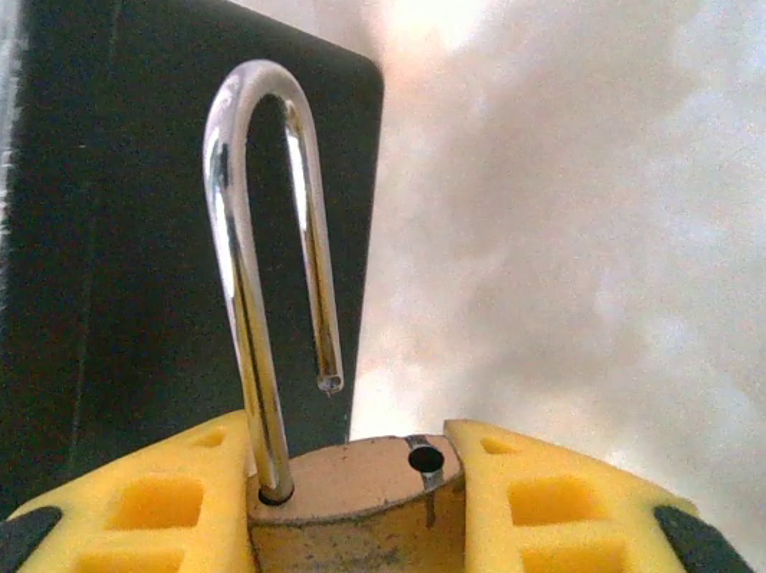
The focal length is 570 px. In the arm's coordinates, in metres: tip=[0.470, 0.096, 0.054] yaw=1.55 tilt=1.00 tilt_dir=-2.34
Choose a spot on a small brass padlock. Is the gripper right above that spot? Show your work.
Small brass padlock: pixel (339, 516)
Going straight down, the gripper lands at: (343, 447)
Error right in the image ≈ 0.016 m
Error up in the image ≈ -0.004 m
Image right, in the arm's axes = (cos(yaw), sin(yaw)) = (cos(1.55), sin(1.55)) = (0.021, 1.000)
Image up, in the arm's axes = (-sin(yaw), cos(yaw)) = (-1.000, 0.021)
Move = error right × image right + error up × image up = 0.016 × (0.021, 1.000) + (-0.004) × (-1.000, 0.021) = (0.004, 0.016) m
New position = tip + move = (0.470, 0.096) + (0.004, 0.016) = (0.474, 0.112) m
Length of the move = √(0.004² + 0.016²) = 0.016 m
Lined up (within 0.02 m)? 0.016 < 0.02, so yes
